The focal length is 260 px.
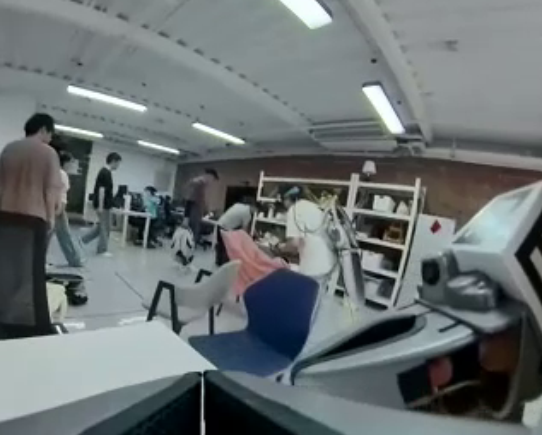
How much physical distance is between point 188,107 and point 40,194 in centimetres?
340.6

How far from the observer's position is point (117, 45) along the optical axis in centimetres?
241.2

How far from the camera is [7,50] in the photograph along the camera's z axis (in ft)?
6.660

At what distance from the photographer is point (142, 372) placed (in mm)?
371

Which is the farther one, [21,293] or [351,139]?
[351,139]

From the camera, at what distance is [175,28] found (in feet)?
7.622

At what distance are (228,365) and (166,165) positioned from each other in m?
4.738

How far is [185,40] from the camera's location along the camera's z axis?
2529mm

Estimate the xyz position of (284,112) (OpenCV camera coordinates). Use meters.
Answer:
(0.257, -1.644, 4.061)

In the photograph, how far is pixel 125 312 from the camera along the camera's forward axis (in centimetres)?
194.2

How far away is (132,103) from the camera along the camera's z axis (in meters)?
3.264

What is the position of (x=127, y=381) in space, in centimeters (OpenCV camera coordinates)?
(-22.7, 27.6, 33.4)

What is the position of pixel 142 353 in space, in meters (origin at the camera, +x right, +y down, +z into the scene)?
(-0.243, 0.272, 0.426)

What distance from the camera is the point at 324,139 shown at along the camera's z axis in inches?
179.69

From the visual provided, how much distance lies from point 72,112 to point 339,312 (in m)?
5.997

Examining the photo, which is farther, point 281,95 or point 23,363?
point 281,95

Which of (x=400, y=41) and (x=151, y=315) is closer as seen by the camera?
(x=151, y=315)

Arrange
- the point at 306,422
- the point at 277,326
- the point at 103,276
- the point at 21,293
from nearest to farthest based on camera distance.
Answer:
the point at 306,422 → the point at 21,293 → the point at 277,326 → the point at 103,276

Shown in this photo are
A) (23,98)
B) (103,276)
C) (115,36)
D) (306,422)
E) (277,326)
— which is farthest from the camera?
(23,98)

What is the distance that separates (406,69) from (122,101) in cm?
350.4

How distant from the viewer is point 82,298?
1.858 m

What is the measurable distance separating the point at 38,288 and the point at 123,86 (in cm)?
408.2

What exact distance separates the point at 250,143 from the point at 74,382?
525.8 cm
